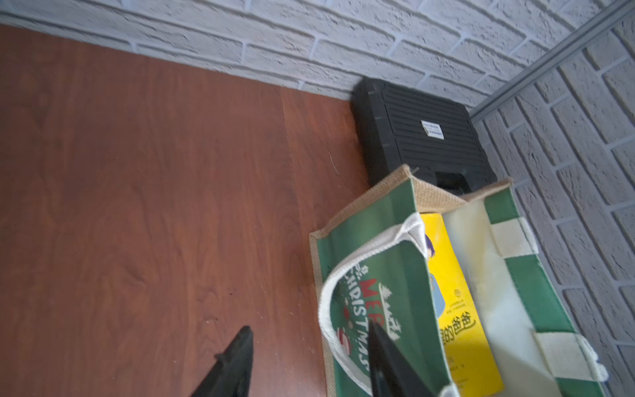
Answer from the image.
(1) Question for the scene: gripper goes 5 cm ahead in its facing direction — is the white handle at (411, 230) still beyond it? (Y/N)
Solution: Y.
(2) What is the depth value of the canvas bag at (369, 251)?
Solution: Roughly 21.9 cm.
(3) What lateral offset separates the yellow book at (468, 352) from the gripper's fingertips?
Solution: Right by 19.6 cm.
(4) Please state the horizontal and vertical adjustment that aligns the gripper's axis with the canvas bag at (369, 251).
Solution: Right by 5.5 cm, down by 5.1 cm.
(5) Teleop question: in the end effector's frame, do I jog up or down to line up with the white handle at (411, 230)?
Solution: Down.
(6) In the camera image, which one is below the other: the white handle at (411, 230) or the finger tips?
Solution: The finger tips.
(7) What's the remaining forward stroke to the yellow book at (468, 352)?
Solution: Roughly 10.8 cm.
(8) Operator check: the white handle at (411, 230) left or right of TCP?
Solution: Right.
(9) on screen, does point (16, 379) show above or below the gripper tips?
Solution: Below.
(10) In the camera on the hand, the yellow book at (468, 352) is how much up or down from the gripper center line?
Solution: Down by 19.5 cm.
